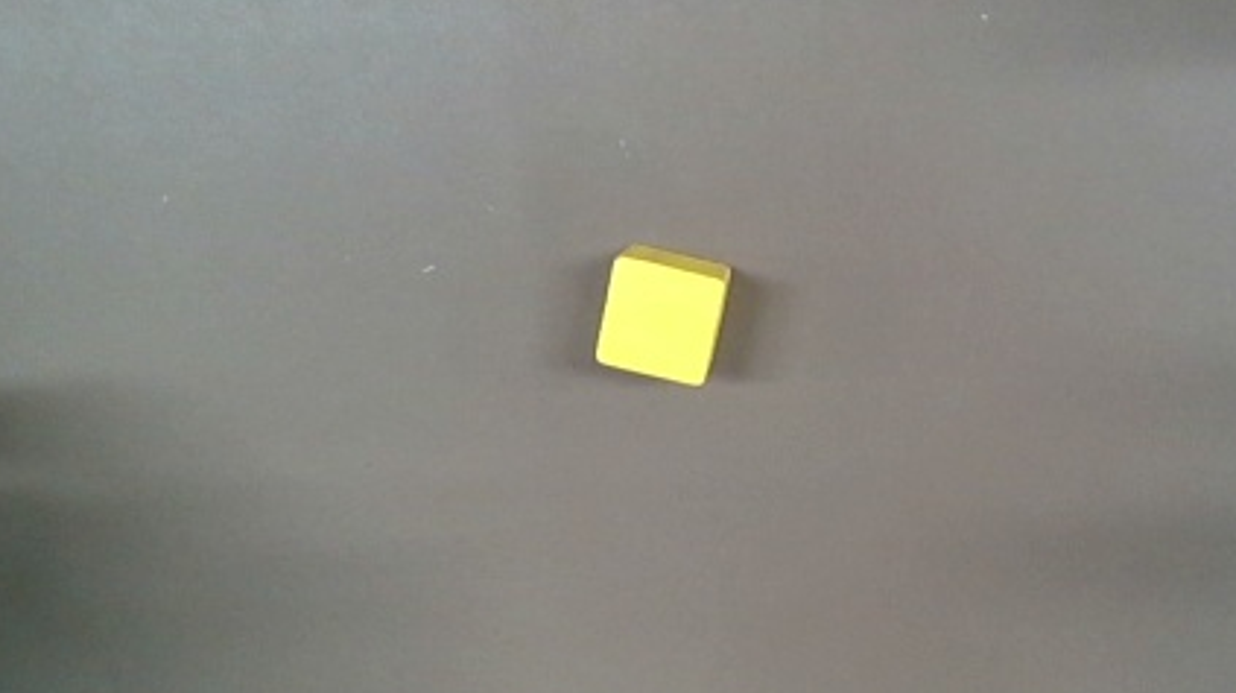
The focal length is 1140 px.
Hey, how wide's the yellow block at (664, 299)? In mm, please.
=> Roughly 51 millimetres.
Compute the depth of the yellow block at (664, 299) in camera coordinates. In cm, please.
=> It's about 50.2 centimetres away.
